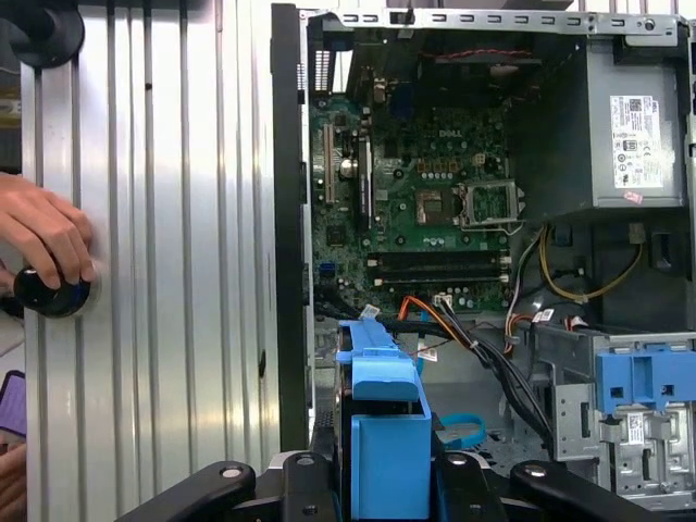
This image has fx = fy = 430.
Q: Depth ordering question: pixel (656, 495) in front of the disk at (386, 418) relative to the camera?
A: No.
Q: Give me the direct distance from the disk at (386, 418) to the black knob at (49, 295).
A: About 0.435 m apart.
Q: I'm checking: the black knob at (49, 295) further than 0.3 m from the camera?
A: Yes.
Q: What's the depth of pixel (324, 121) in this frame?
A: Roughly 0.479 m.
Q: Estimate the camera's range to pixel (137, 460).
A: Estimated at 0.474 m.
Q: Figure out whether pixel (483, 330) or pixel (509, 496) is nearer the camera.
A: Looks like pixel (509, 496).
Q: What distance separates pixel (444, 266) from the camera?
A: About 0.476 m from the camera.
